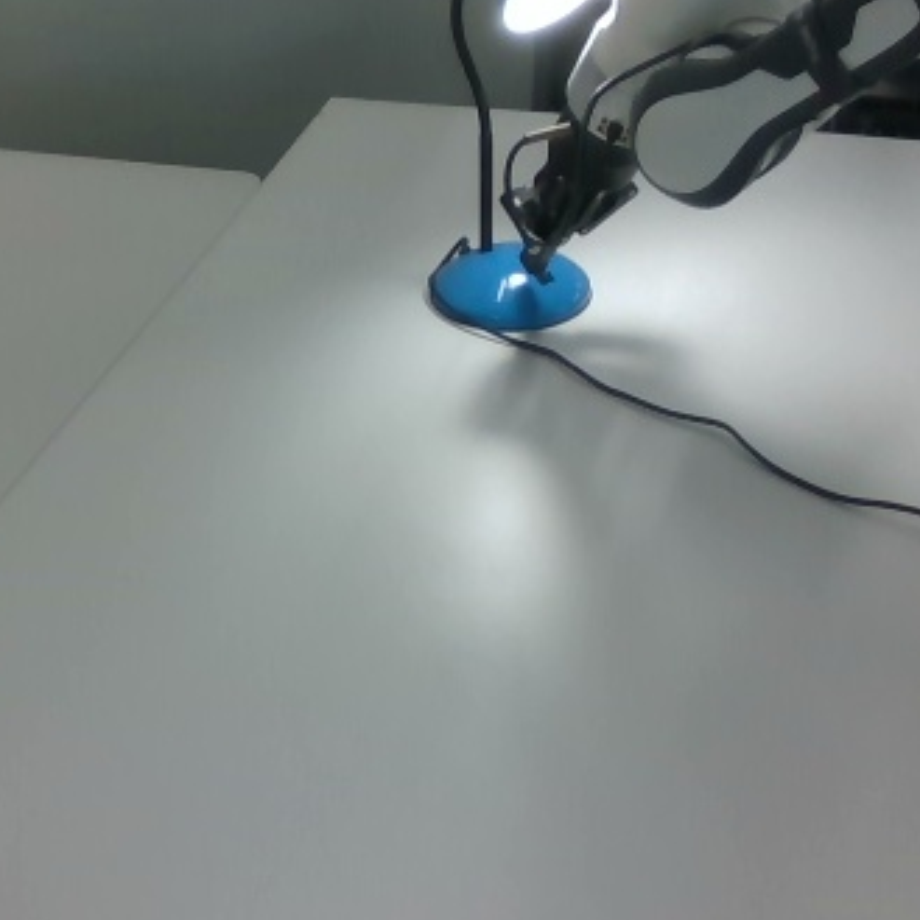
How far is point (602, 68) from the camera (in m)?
1.251
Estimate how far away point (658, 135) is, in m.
1.142
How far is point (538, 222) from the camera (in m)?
1.416
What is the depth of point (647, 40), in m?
1.209
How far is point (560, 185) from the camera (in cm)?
135.4
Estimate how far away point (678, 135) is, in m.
1.132
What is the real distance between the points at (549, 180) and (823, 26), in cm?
32.5
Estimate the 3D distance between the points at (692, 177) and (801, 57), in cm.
10.9
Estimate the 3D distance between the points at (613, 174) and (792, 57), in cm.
26.3
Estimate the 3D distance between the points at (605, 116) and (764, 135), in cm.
18.7
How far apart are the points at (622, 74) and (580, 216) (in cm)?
17.3
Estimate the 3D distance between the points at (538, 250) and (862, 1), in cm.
43.4
